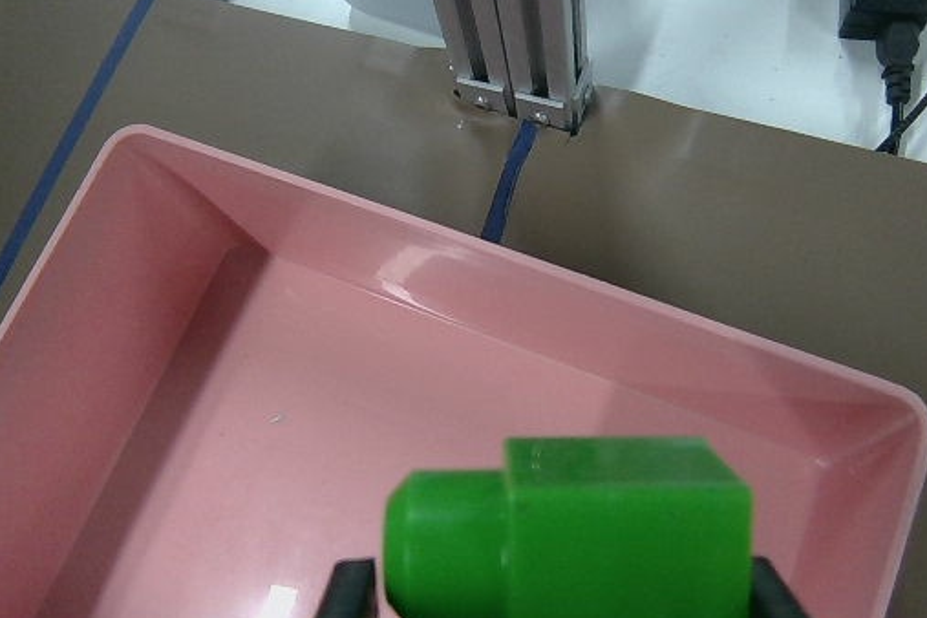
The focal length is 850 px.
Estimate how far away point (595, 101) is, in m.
0.43
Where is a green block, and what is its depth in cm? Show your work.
Pixel: (602, 549)
Edge pixels: (386, 585), (748, 585)
Apparent span = 748 − 386 = 362 px
True span ≈ 6.0 cm
Depth = focal length × true span ÷ apparent span = 850 × 6.0 ÷ 362 = 14.1 cm
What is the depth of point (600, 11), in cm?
53.2
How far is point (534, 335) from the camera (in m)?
0.37
